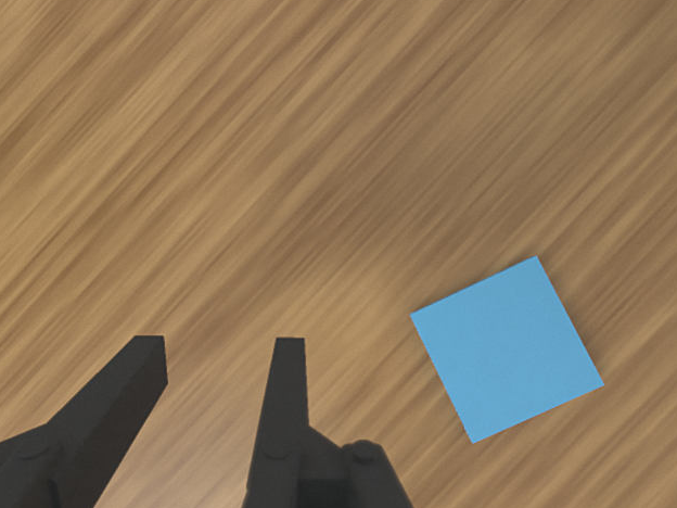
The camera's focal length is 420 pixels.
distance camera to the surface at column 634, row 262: 15.8cm
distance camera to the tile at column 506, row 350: 15.6cm
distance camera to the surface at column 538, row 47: 16.6cm
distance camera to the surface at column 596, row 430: 15.6cm
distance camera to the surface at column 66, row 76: 18.3cm
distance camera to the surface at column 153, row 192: 17.6cm
